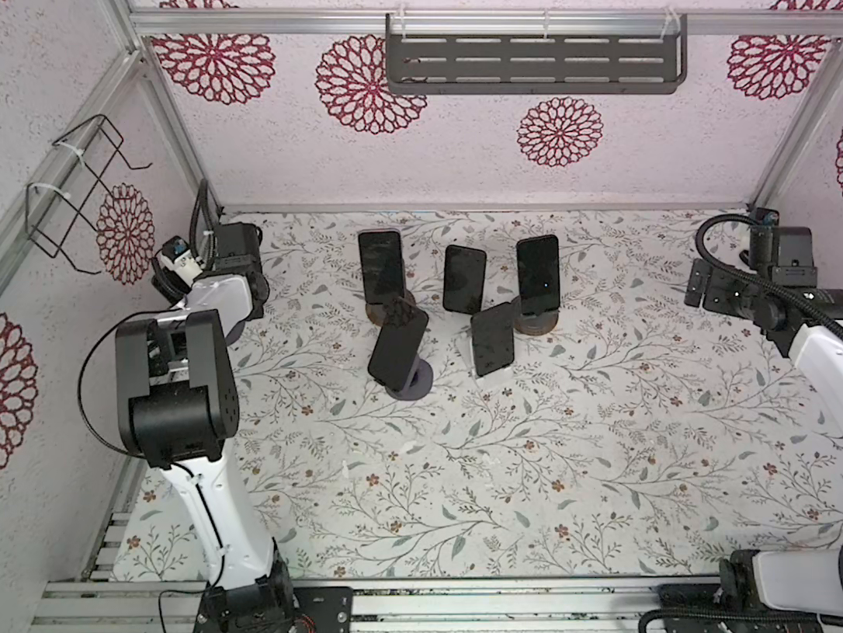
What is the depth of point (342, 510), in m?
0.846
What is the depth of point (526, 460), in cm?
89.6
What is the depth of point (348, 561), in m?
0.802
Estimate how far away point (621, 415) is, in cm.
94.2
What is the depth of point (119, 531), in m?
0.839
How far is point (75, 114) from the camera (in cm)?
84.1
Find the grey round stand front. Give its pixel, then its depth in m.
(420, 379), 0.984 m
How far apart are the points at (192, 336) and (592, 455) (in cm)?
62.1
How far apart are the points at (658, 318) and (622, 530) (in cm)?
39.1
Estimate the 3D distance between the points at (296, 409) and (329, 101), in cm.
56.1
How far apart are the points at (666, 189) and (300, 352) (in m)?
0.835
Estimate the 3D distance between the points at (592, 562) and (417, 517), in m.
0.254
